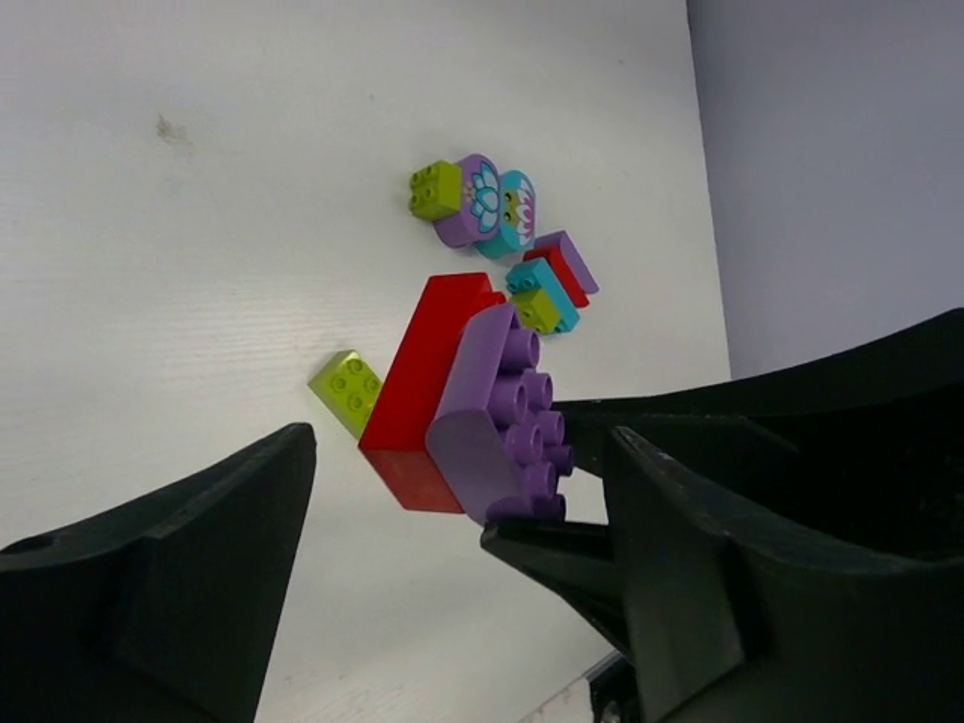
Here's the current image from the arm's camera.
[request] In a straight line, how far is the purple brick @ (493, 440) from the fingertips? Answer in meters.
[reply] The gap is 0.026 meters.
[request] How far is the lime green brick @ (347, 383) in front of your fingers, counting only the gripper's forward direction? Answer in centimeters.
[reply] That'd be 13.8 centimeters.
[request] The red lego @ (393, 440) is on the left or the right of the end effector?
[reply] Left.
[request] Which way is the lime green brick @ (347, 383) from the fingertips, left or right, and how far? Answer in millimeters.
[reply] It comes to 73 millimeters to the left.
